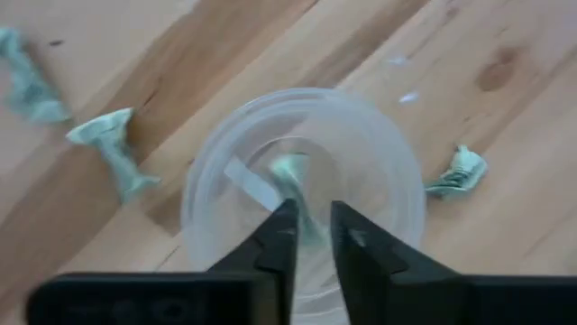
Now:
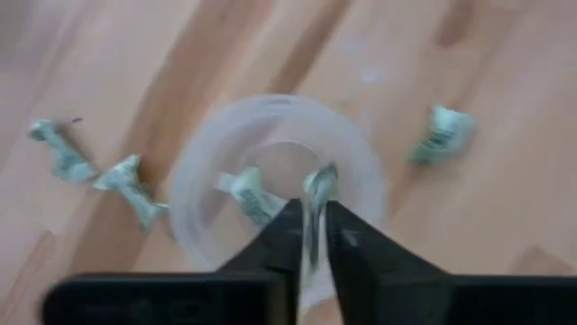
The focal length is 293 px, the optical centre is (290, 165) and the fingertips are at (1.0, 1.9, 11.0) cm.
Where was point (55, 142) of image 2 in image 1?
[20, 63]
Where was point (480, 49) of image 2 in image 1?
[512, 100]
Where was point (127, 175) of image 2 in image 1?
[115, 132]
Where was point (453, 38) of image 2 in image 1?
[491, 85]
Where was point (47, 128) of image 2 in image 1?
[10, 41]
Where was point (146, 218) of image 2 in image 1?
[128, 189]
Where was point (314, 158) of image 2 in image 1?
[331, 164]
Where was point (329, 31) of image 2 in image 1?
[382, 39]
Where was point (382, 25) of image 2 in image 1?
[434, 50]
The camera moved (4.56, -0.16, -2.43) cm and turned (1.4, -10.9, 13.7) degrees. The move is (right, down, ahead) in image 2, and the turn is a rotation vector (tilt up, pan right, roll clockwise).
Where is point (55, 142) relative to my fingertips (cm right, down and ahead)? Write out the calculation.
In image 1: (20, 63)
Lens distortion: small
Without the rotation = (20, 63) rotated by (-1.4, 10.9, -13.7) degrees = (97, 135)
Disparity in x = 97 - 55 = 42 px
Pixels from centre = 97 - 290 = -193 px
Depth = (focal length * move right - pixels from centre * move ahead) / disparity = (293 * 4.56 - (-193) * (-2.43)) / 42 = (1336.08 - 468.99) / 42 = 867.09 / 42 = 20.6 cm
Right of the camera ≈ -16.8 cm
Down from the camera ≈ -1.7 cm
From the fingertips = (right, down, depth) - fingertips = (-16.8, -1.7, 20.6) - (1.0, 1.9, 11.0) = (-17.8, -3.6, 9.6) cm
If I closed now, would that point be between the fingertips? no
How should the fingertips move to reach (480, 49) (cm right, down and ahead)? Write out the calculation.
In image 1: (512, 100)
Lens distortion: small
Without the rotation = (512, 100) rotated by (-1.4, 10.9, -13.7) degrees = (586, 30)
Disparity in x = 586 - 480 = 106 px
Pixels from centre = 586 - 290 = 296 px
Depth = (focal length * move right - pixels from centre * move ahead) / disparity = (293 * 4.56 - 296 * (-2.43)) / 106 = (1336.08 - (-719.28)) / 106 = 2055.36 / 106 = 19.4 cm
Right of the camera ≈ 12.8 cm
Down from the camera ≈ -7.8 cm
From the fingertips = (right, down, depth) - fingertips = (12.8, -7.8, 19.4) - (1.0, 1.9, 11.0) = (11.8, -9.7, 8.4) cm
If I closed now, would that point be between the fingertips? no
